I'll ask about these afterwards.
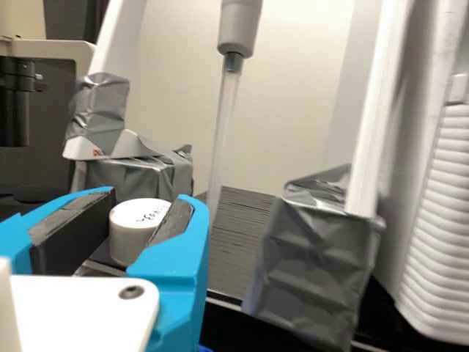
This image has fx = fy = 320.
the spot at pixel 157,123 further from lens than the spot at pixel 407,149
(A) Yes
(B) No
(A)
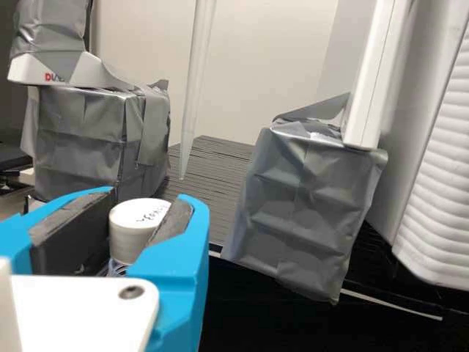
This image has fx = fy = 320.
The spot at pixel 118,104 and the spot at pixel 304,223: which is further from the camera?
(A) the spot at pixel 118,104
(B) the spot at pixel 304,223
(A)
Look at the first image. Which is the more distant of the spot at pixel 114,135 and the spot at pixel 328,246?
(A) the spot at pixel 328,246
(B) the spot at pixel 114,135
(B)
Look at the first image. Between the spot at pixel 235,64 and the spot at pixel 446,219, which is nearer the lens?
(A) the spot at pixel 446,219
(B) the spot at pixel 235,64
(A)
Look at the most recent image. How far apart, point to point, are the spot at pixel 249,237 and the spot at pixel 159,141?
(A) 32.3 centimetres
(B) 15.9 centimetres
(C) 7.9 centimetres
(B)
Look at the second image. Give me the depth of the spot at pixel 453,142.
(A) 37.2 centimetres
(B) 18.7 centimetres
(B)
